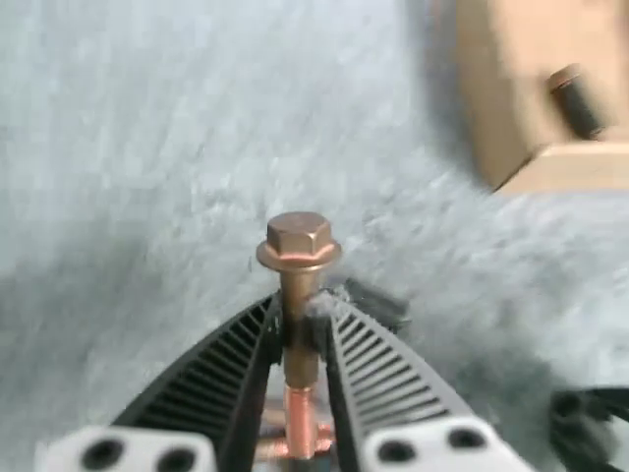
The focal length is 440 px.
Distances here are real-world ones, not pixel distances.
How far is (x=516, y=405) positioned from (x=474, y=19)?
0.22 meters

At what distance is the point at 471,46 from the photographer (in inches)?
10.95

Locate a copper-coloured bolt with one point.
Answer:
(297, 247)

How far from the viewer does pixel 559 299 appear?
244mm

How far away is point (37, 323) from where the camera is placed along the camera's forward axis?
21.8 cm

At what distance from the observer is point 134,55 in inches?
10.93

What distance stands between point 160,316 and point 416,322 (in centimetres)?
13.2

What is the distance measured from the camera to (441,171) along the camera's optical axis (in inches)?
10.54

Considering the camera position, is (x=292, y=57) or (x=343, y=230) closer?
(x=343, y=230)

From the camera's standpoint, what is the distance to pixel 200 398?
9.1cm

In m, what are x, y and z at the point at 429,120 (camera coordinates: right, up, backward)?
(0.073, 0.072, -0.280)

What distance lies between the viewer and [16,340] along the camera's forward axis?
0.702 ft

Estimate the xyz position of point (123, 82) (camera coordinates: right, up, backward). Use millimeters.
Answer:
(-116, 93, -271)

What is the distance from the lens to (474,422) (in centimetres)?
8.0

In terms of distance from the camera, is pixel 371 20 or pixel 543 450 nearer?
pixel 543 450

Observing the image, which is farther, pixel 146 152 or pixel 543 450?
pixel 146 152

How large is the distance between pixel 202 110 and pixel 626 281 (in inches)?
10.42

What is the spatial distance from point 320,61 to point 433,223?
0.421ft
